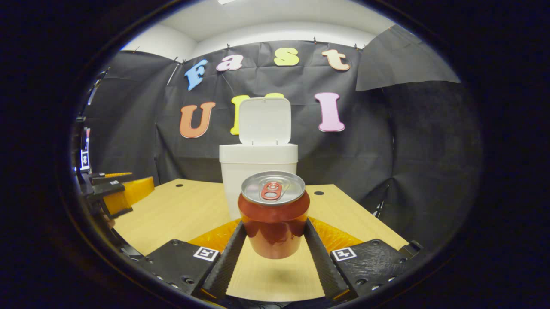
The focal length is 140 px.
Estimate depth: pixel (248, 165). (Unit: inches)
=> 12.3
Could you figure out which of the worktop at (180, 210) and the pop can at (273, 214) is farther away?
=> worktop
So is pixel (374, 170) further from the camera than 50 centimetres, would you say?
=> Yes.
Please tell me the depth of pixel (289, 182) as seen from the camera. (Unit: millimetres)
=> 120
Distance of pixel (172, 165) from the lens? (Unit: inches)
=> 35.3
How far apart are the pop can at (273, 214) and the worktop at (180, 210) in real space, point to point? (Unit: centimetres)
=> 56.7
